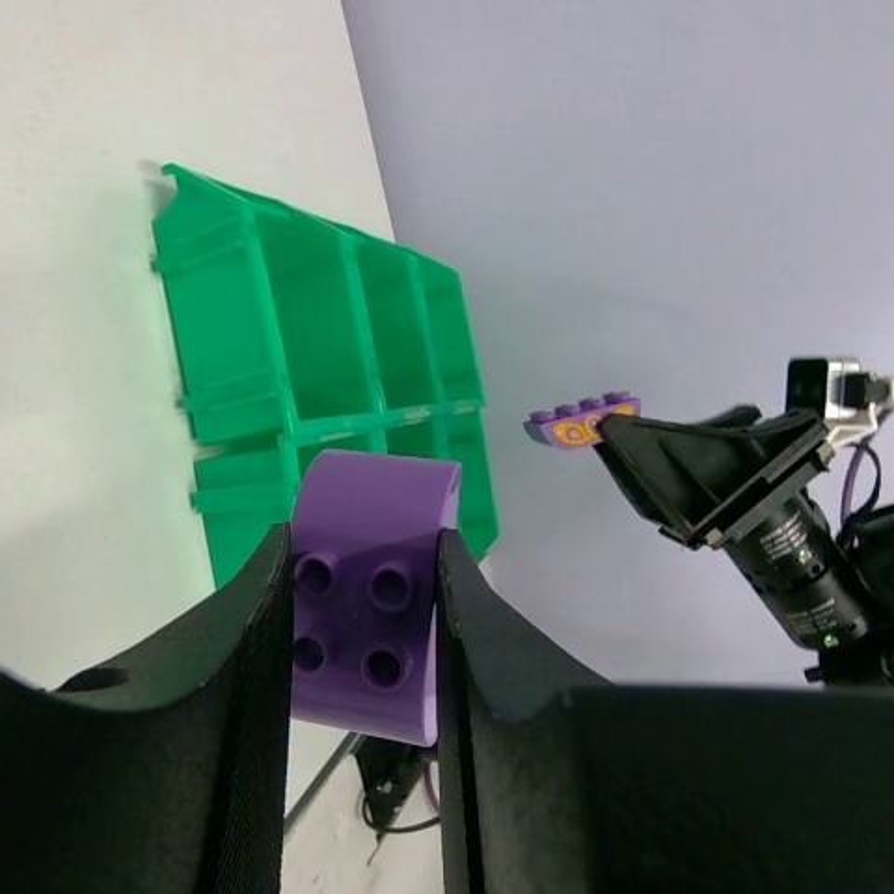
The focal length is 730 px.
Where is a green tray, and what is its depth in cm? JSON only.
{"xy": [325, 336], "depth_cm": 52.7}
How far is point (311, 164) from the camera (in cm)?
65.4
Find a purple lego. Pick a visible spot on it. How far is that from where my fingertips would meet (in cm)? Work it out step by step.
Where the fingertips would meet: pixel (370, 538), depth ≈ 14.9 cm
Purple lego: pixel (371, 511), depth ≈ 14.6 cm
Ahead = object depth - fingertip depth = 14.6 - 14.9 = -0.3 cm
Right of the fingertips ≈ 0.0 cm
Down from the fingertips ≈ -0.6 cm
Straight-line distance = √(ahead² + right² + down²) = √((-0.3)² + 0.0² + (-0.6)²) = 0.7 cm
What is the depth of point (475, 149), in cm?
76.7
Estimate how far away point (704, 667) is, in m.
0.849
